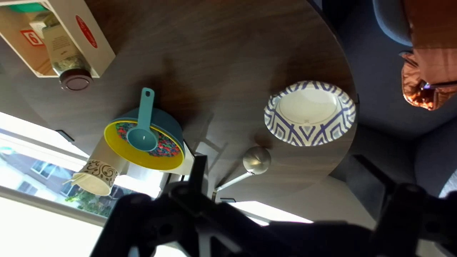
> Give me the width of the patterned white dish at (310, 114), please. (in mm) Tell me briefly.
The width of the patterned white dish at (310, 114) is 152 mm.
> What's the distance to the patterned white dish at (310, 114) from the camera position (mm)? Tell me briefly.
The z-distance from the camera to the patterned white dish at (310, 114) is 484 mm.
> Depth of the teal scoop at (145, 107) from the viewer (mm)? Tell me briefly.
In camera coordinates, the teal scoop at (145, 107) has a depth of 473 mm.
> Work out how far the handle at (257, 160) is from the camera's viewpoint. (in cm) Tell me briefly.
The distance from the camera to the handle at (257, 160) is 58.4 cm.
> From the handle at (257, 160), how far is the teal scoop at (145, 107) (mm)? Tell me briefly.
The handle at (257, 160) and the teal scoop at (145, 107) sit about 264 mm from each other.
